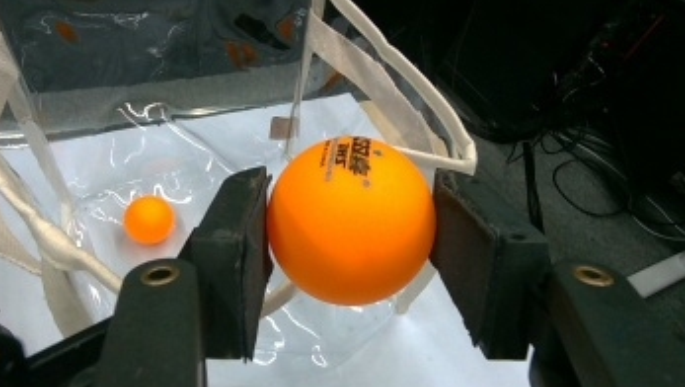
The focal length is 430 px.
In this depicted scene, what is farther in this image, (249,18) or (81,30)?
(249,18)

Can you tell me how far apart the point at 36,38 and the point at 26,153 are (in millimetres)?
166

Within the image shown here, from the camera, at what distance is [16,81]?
0.241 meters

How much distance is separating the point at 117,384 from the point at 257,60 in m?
0.376

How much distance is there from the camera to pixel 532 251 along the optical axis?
7.2 cm

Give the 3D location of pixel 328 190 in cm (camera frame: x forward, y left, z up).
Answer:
(8.6, 0.3, 0.1)

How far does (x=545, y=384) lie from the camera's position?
0.227 ft

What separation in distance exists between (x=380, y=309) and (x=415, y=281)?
0.071 m

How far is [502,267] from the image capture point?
0.073m

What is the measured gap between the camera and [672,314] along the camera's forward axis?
131.9cm

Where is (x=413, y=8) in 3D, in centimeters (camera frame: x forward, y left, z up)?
(139.7, -23.1, 60.5)

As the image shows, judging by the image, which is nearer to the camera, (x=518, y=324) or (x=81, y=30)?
(x=518, y=324)

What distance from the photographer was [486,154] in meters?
1.593

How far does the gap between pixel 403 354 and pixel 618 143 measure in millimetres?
1661

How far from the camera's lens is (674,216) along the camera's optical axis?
5.132ft

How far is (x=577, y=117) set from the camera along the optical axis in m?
1.769

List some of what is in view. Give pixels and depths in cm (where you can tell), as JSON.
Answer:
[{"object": "clear bag", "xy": [135, 186]}, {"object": "orange ball", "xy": [352, 220], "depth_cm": 8.4}]

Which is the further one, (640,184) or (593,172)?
(593,172)
